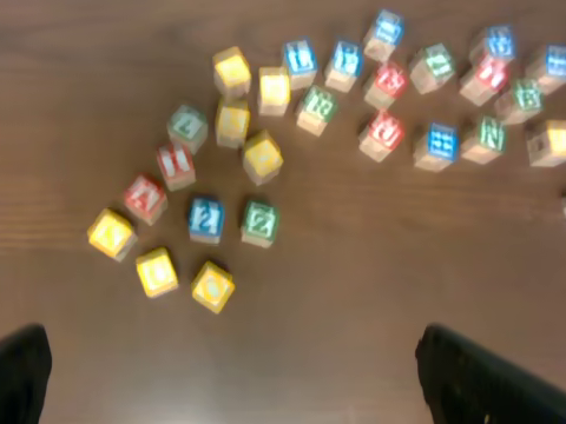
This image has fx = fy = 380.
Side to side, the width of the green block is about 3.3 cm.
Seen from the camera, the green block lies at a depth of 36.6 cm.
